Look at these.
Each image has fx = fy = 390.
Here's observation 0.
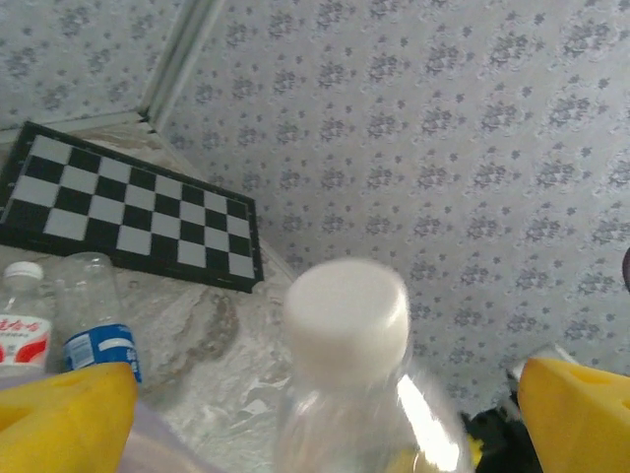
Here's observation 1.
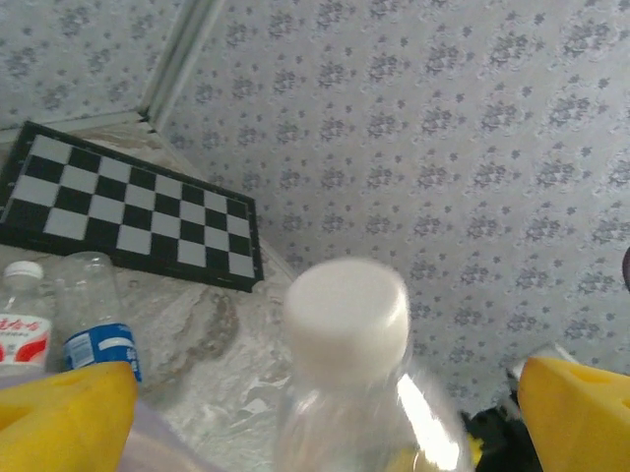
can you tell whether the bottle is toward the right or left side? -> left
